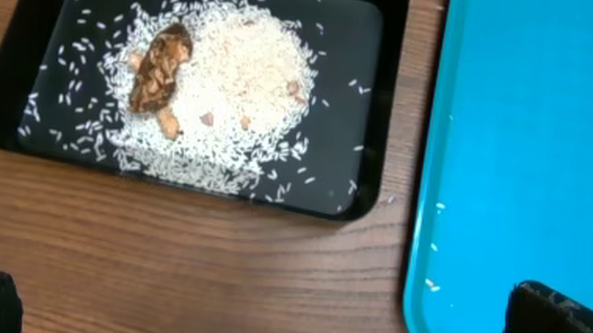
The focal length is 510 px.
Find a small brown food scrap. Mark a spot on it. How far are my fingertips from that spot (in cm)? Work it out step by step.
Where the fingertips would meet: at (260, 301), depth: about 9.5 cm
Small brown food scrap: at (171, 49), depth: about 36.7 cm
Ahead = object depth - fingertip depth = 36.7 - 9.5 = 27.2 cm
Right of the fingertips: about -6.6 cm
Down from the fingertips: about -8.5 cm
Distance = sqrt(ahead^2 + right^2 + down^2) = sqrt(27.2^2 + (-6.6)^2 + (-8.5)^2) = 29.3 cm
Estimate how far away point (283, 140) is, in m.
0.361
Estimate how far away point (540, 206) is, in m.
0.344
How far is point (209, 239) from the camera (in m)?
0.346
